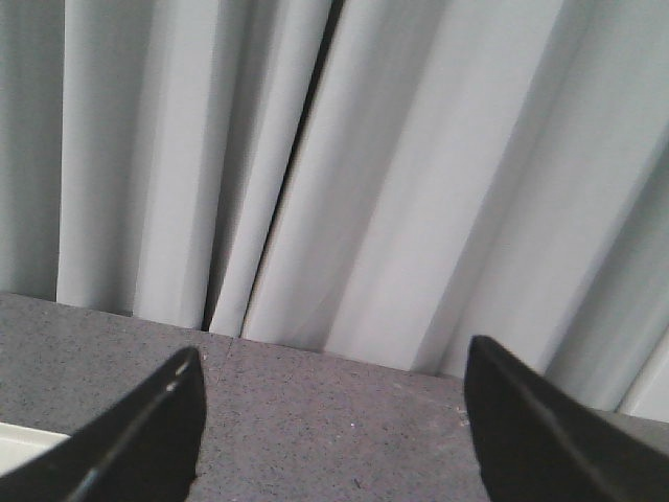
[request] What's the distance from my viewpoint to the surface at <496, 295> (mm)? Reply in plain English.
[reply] Depth: 687 millimeters.
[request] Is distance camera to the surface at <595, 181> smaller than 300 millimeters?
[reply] no
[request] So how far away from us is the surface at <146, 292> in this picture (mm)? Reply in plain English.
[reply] Estimated at 671 millimeters.
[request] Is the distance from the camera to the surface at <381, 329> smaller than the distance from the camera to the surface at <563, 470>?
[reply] no
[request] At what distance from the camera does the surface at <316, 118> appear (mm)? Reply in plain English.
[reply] About 556 millimeters from the camera.
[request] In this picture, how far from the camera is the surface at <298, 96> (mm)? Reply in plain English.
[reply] Approximately 546 millimeters.
